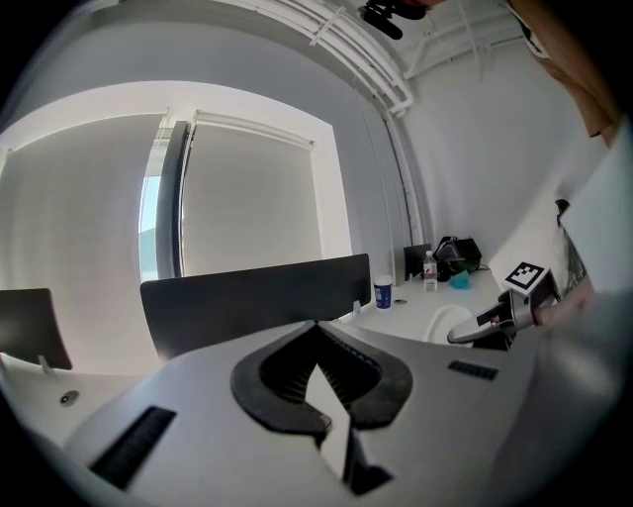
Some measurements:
1. I want to know how far point (334, 176) is from the camera. Give it in mm.
775 mm
2. what's the gap in depth from point (218, 251) to point (431, 220)
Give it in mm.
1102 mm
3. Estimate the camera's range to point (195, 239). Give it in mm.
505 mm
4. Tell me: point (334, 142) or point (230, 201), which is nearer the camera?
Point (230, 201)
5. Distance of point (427, 220) from the lens, in mm?
1692 mm
